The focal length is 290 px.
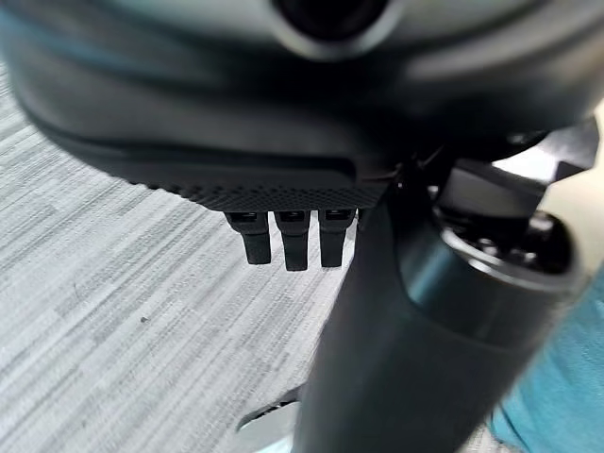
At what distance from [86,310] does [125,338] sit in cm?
11.0

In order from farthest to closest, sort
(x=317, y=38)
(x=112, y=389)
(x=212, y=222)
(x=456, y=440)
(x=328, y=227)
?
(x=212, y=222) > (x=112, y=389) > (x=328, y=227) > (x=456, y=440) > (x=317, y=38)

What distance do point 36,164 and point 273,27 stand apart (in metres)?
1.028

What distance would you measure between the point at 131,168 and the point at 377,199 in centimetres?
5.8

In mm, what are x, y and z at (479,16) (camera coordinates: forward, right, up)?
(42, 25, 33)

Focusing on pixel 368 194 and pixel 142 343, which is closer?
pixel 368 194

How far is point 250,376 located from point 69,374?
0.349 metres

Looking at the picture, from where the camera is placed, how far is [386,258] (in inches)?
2.56

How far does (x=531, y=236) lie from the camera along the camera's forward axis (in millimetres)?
56

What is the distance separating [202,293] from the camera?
2.098 ft

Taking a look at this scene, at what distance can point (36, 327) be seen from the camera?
0.582 m

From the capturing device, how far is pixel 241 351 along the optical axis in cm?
59.5

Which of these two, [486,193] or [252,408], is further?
[252,408]

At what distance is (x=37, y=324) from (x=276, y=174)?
31.18 inches

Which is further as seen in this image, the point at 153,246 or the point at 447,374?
the point at 153,246

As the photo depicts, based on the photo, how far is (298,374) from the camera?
23.25 inches

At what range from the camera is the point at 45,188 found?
2.359ft

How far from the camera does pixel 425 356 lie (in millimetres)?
62

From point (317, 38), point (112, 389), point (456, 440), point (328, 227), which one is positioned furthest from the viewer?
point (112, 389)

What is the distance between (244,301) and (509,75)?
646 millimetres

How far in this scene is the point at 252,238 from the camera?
15.4cm

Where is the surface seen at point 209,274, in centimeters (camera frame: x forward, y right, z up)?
(66.3, -24.7, -8.4)

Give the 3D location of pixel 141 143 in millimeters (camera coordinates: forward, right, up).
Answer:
(56, -34, 18)
